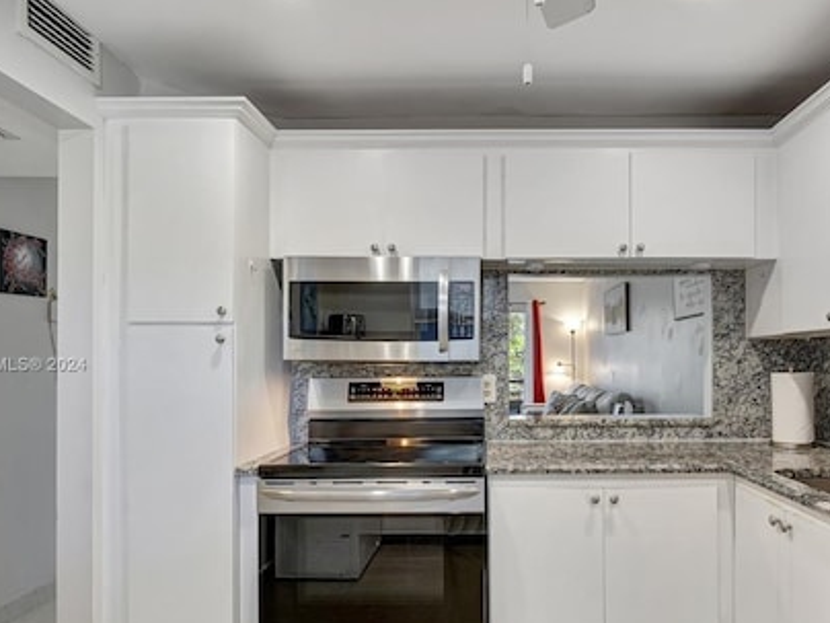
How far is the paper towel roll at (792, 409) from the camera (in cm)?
286.1
